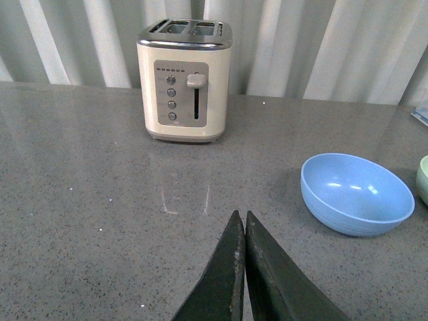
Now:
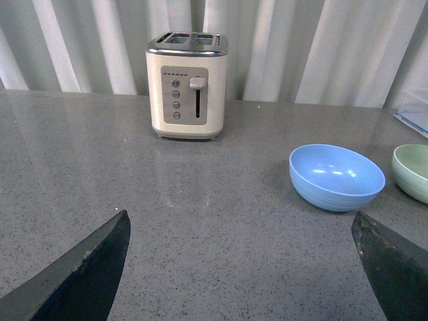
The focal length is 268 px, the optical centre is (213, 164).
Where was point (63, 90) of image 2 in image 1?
[50, 82]
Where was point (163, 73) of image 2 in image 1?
[157, 69]
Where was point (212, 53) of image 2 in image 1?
[214, 45]
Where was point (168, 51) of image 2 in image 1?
[162, 42]
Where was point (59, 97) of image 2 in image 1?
[45, 90]
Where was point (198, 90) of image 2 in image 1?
[196, 89]
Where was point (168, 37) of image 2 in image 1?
[164, 25]
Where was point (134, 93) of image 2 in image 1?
[128, 86]
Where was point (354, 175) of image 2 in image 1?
[375, 192]
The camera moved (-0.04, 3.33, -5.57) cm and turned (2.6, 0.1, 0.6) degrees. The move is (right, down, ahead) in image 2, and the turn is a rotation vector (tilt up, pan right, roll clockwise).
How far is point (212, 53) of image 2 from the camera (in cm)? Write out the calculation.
In image 1: (214, 45)
Lens distortion: small
With the camera's turn undone = (214, 45) rotated by (-2.6, -0.1, -0.6) degrees = (212, 59)
Disparity in y = 59 − 53 = 6 px, too small to triangulate
Estimated depth ≈ 45.1 cm
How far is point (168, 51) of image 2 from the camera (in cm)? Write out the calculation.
In image 1: (162, 42)
Lens distortion: small
With the camera's turn undone = (162, 42) rotated by (-2.6, -0.1, -0.6) degrees = (161, 57)
Disparity in x = 161 − 168 = -7 px, too small to triangulate
Estimated depth ≈ 45.0 cm
